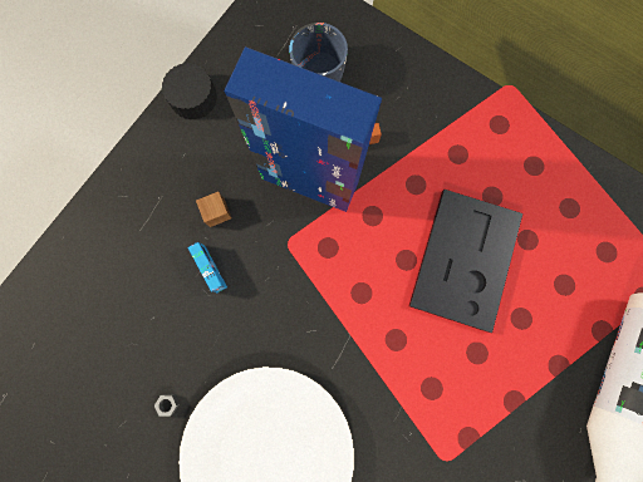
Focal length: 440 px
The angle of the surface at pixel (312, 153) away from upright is 0 degrees.
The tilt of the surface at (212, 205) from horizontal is 0 degrees.
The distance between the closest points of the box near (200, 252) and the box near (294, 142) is 95 mm.
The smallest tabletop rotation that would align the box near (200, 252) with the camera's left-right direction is 60 degrees.
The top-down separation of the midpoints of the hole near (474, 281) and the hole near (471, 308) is 28 mm.
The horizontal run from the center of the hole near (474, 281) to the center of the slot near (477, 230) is 54 mm.
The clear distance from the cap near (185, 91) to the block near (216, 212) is 97 mm.
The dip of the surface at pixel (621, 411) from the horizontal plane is 54 degrees.
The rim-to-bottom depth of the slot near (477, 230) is 3 mm.
